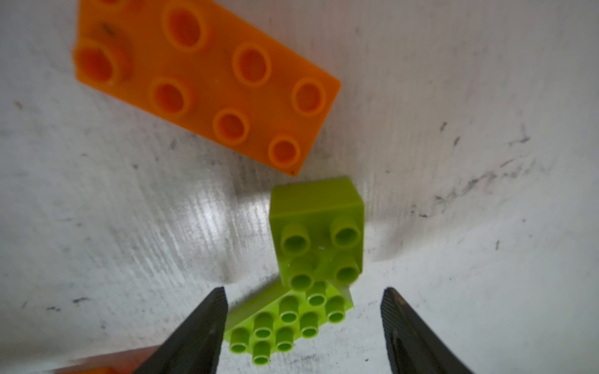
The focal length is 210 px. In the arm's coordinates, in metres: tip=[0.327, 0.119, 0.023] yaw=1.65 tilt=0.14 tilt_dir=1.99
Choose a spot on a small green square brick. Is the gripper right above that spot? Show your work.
Small green square brick: at (317, 233)
Going straight down, the gripper lands at: (301, 299)
Error right in the image ≈ 0.004 m
Error up in the image ≈ 0.043 m
Image right, in the arm's axes = (cos(yaw), sin(yaw)) = (cos(1.65), sin(1.65)) = (-0.079, 0.997)
Image up, in the arm's axes = (-sin(yaw), cos(yaw)) = (-0.997, -0.079)
Move = error right × image right + error up × image up = 0.004 × (-0.079, 0.997) + 0.043 × (-0.997, -0.079) = (-0.043, 0.001) m
New position = tip + move = (0.327, 0.119) + (-0.043, 0.001) = (0.284, 0.120) m
Distance to move = √((-0.043)² + 0.001²) = 0.043 m
Lined up (within 0.02 m)? 0.043 ≥ 0.02, so no
